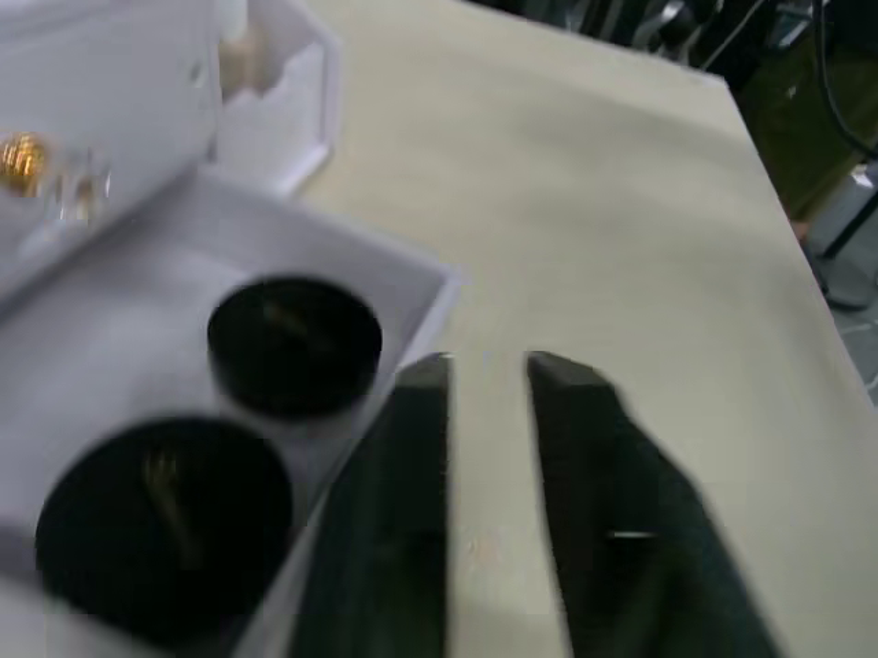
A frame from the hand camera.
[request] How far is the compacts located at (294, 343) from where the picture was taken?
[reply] 16.0 cm
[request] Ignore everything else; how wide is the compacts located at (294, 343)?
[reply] 4.8 cm
